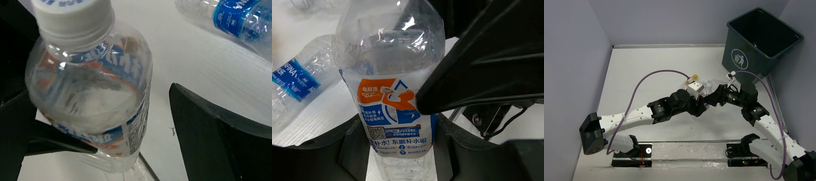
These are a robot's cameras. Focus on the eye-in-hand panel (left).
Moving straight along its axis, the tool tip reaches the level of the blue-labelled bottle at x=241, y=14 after 0.111 m.
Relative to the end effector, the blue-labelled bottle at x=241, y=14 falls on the right.
